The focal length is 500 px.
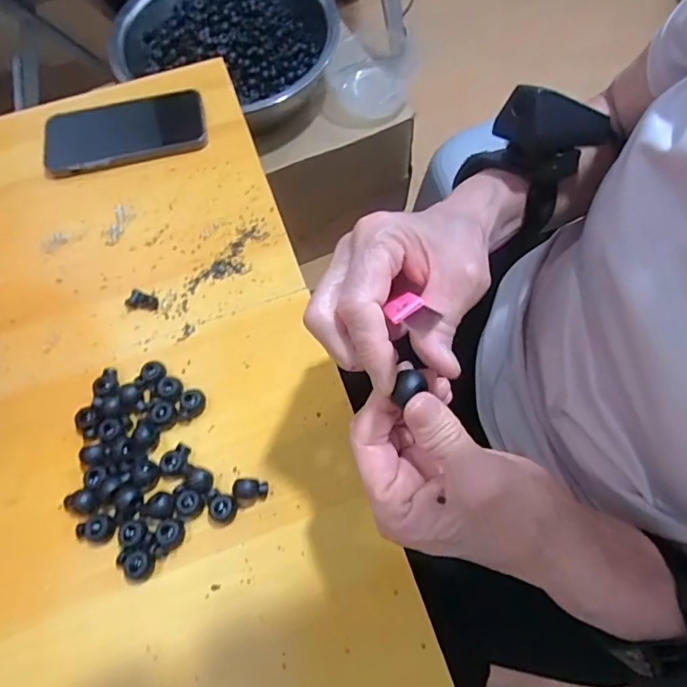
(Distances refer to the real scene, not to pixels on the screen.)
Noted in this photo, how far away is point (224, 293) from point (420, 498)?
24.3cm

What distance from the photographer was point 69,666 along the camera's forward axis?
30.5cm

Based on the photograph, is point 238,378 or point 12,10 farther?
point 12,10

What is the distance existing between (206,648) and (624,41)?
1.62 metres

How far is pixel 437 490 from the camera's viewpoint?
0.22 metres

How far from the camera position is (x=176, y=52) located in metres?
0.74

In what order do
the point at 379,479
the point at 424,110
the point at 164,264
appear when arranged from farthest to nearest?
1. the point at 424,110
2. the point at 164,264
3. the point at 379,479

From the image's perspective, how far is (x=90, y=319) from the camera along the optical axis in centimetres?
39.7

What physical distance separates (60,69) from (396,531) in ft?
4.74

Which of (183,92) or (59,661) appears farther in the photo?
(183,92)

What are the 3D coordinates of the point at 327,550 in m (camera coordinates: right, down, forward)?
(-0.010, 0.131, 0.322)

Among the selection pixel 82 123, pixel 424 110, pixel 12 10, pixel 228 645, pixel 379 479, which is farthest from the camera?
pixel 424 110

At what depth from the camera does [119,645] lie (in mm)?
308

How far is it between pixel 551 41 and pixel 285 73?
943 mm

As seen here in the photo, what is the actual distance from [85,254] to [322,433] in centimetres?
25.6

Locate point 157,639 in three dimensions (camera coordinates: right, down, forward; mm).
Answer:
(-111, 176, 307)

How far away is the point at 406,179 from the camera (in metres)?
0.89

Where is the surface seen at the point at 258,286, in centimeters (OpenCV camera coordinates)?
(-6.8, -4.6, 39.9)

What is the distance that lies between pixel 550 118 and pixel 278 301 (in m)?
0.23

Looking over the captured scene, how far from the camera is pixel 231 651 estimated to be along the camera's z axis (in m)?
0.30

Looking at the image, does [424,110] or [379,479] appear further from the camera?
[424,110]

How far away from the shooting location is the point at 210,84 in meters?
0.49

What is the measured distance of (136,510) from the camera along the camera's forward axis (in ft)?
1.08
